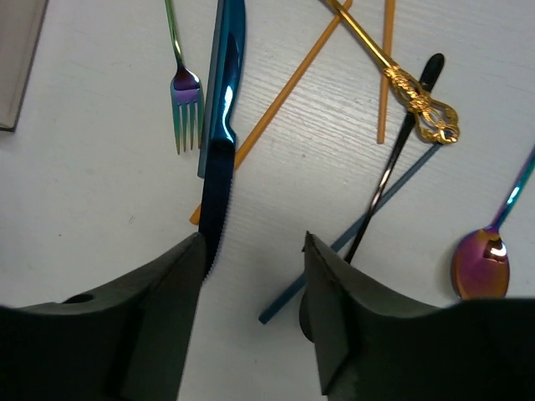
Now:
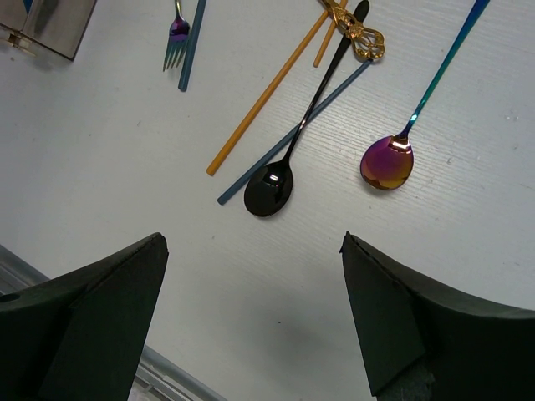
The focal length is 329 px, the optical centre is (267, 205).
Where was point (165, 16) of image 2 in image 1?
[153, 66]
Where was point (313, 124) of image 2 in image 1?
[378, 216]
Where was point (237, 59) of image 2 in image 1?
[266, 131]
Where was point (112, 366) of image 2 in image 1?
on the gripper
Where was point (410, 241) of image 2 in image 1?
hidden
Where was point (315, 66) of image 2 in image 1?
[378, 141]
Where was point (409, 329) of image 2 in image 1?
on the gripper
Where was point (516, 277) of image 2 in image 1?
out of view
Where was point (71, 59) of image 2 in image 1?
[11, 130]
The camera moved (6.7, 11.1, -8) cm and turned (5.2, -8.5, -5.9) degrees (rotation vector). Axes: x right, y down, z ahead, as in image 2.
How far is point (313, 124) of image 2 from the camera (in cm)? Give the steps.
Match in image 1: (378, 216)
Lens distortion: small
With the camera's turn undone = (378, 216) rotated by (-5.2, 8.5, 5.9) degrees = (433, 263)
Shift in y = 263 - 124 = 139 px
Pixels from centre = 263 - 205 = 58 px
Depth = (focal length * move down - pixels from centre * move ahead) / shift = (329 * 11.1 - 58 * (-8)) / 139 = (3651.9 - (-464)) / 139 = 4115.9 / 139 = 29.6 cm
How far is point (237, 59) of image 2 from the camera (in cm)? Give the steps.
Match in image 1: (266, 131)
Lens distortion: small
With the camera's turn undone = (266, 131) rotated by (-5.2, 8.5, 5.9) degrees = (321, 164)
Shift in y = 164 - 59 = 105 px
Pixels from centre = 164 - 205 = -41 px
Depth = (focal length * move down - pixels from centre * move ahead) / shift = (329 * 11.1 - (-41) * (-8)) / 105 = (3651.9 - 328) / 105 = 3323.9 / 105 = 31.7 cm
